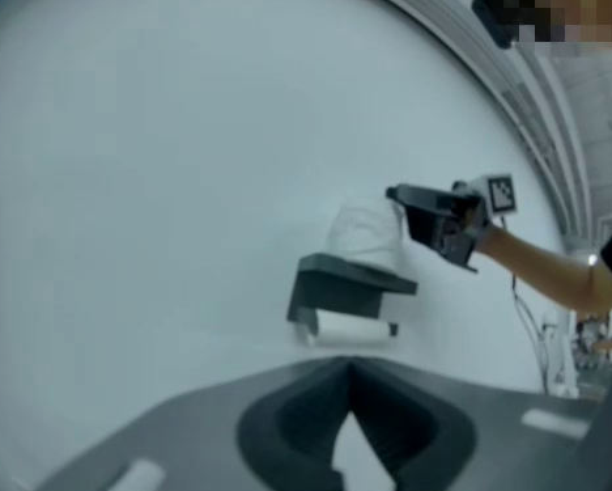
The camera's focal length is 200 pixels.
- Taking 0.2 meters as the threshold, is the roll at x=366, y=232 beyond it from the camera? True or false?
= True.
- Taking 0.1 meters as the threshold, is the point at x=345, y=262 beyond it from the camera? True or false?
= True.
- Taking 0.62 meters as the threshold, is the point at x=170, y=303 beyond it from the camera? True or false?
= False.
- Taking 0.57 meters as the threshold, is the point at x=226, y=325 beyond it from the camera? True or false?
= False.
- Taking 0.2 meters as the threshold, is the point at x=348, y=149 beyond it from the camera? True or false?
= True.
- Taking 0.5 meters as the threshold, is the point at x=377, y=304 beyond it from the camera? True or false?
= False.
